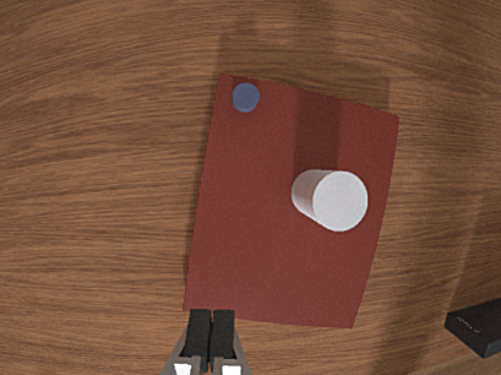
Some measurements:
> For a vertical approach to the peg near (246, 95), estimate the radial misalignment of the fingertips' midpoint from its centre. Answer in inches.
about 4.4 inches
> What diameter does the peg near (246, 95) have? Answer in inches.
about 0.7 inches
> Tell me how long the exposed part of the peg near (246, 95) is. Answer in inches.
about 0.5 inches
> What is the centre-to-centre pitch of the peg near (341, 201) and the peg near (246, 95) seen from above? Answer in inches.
about 3.2 inches
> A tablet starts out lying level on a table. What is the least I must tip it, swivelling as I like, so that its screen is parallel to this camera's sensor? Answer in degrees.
about 6 deg
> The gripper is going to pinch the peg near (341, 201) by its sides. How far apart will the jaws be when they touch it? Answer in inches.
about 1.3 inches
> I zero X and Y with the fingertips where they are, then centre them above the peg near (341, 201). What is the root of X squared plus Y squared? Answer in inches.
about 3.2 inches
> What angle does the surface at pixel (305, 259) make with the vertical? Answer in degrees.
about 90 deg
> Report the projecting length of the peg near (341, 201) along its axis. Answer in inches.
about 2.2 inches
